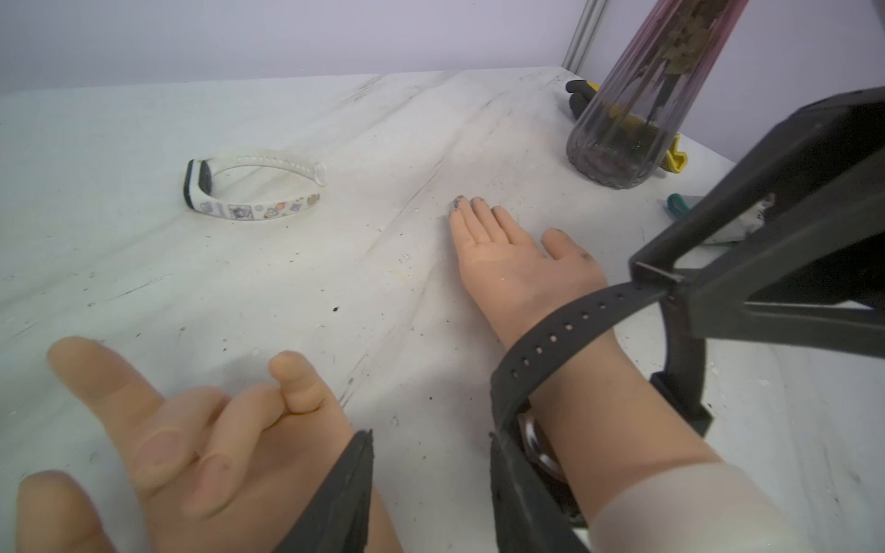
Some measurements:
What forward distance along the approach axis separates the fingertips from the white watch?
Still 193 millimetres.

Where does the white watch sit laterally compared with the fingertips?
My estimate is 181 millimetres to the left.

